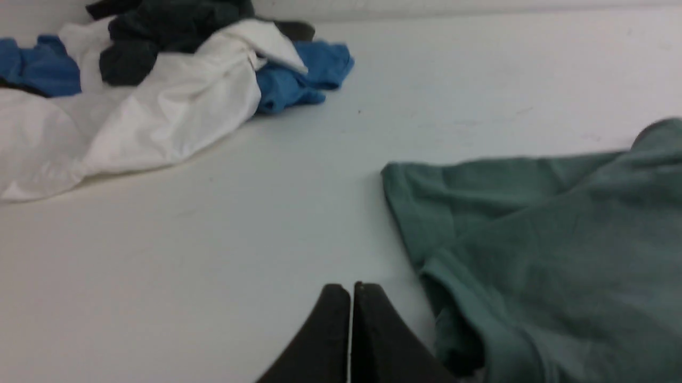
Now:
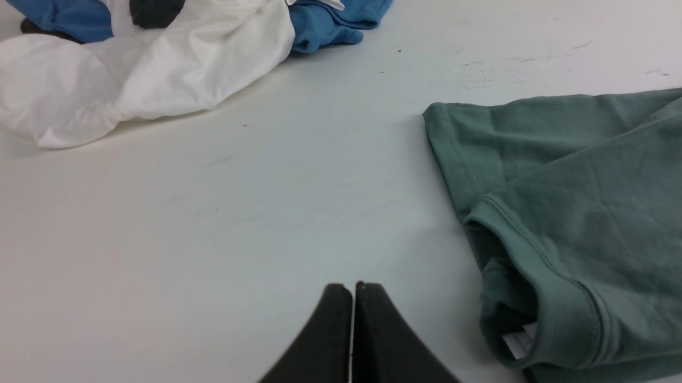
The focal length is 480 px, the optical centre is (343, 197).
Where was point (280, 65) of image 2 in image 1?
[246, 122]
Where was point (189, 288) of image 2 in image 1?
[153, 342]
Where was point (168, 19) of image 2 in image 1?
[137, 78]
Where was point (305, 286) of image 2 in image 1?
[268, 338]
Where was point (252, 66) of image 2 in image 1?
[219, 123]
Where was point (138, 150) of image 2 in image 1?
[103, 204]
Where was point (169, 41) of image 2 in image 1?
[138, 101]
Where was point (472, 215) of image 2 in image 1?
[425, 268]
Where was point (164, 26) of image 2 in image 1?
[133, 85]
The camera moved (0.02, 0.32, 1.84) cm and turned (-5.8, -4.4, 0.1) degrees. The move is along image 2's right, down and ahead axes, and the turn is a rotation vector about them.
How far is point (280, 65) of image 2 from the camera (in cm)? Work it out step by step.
Match in image 1: (246, 122)
Lens distortion: small
Corrected for the turn = (246, 122) rotated by (5.8, 4.4, -0.1) degrees = (282, 73)
Shift in y = 73 - 65 = 8 px, too small to triangulate
Depth by eye: about 48.1 cm
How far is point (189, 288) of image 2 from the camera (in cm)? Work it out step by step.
Match in image 1: (153, 342)
Lens distortion: small
Corrected for the turn = (153, 342) rotated by (5.8, 4.4, -0.1) degrees = (199, 288)
Shift in x = 199 - 189 = 10 px
Pixels from centre = 199 - 343 = -144 px
Depth = (focal length * move right - pixels from centre * move ahead) / shift = (480 * 0.02 - (-144) * 1.84) / 10 = (9.6 - (-264.96)) / 10 = 274.56 / 10 = 27.5 cm
